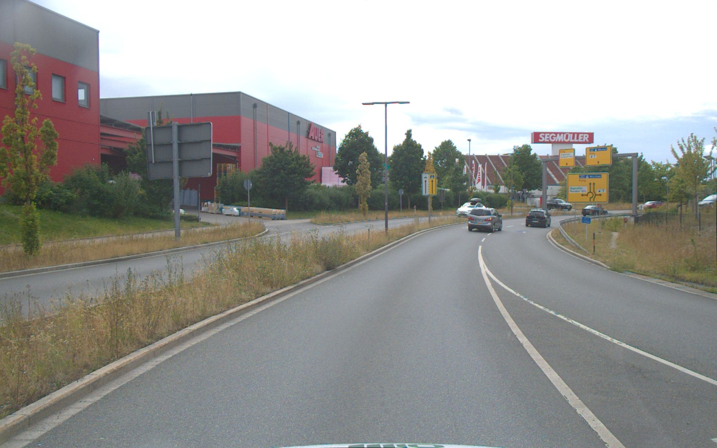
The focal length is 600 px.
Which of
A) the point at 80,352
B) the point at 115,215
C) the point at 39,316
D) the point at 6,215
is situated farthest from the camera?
the point at 115,215

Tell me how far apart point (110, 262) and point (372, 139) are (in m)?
51.7

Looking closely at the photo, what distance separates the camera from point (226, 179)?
59.0 meters

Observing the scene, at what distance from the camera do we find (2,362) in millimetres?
5990

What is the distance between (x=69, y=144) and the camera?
123 feet

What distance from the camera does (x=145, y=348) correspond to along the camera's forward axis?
22.6ft

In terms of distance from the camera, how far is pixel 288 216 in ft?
178

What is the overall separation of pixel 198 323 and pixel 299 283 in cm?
466

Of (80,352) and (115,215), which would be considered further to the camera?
(115,215)

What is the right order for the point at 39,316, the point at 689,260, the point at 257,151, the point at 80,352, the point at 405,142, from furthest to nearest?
1. the point at 405,142
2. the point at 257,151
3. the point at 689,260
4. the point at 39,316
5. the point at 80,352

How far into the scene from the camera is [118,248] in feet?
62.3

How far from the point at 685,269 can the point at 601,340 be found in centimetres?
1531

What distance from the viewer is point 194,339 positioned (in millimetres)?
7522

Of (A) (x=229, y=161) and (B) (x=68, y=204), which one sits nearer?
(B) (x=68, y=204)

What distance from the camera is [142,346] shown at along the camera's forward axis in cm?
713

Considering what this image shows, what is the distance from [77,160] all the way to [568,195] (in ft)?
107

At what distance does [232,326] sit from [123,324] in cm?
170

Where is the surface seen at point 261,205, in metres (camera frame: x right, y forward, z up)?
(-9.29, 54.45, 1.28)

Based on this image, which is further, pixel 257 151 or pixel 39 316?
pixel 257 151

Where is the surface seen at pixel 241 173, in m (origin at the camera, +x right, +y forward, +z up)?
(-11.71, 57.43, 4.28)

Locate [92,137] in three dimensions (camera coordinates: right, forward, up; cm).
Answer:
(-1782, 3945, 514)

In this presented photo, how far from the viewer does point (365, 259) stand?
20.0m

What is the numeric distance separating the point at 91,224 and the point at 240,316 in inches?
962
